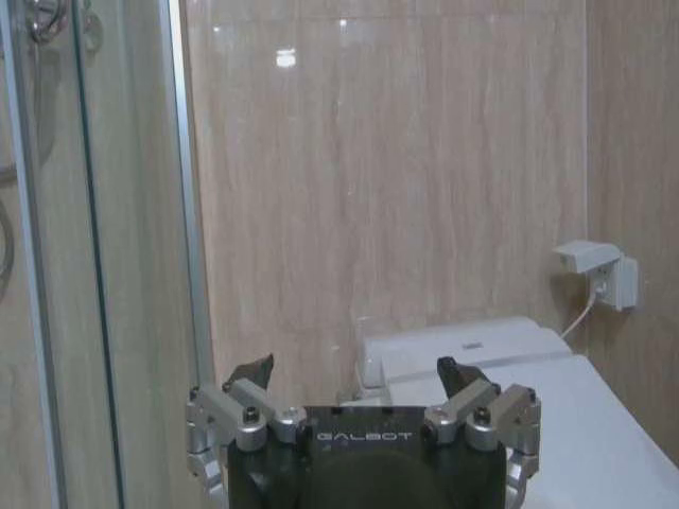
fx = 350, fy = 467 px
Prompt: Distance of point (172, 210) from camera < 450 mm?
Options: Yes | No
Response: No

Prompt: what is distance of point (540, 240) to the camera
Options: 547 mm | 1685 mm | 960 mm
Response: 960 mm

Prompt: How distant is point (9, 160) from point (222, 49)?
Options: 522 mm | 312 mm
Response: 522 mm

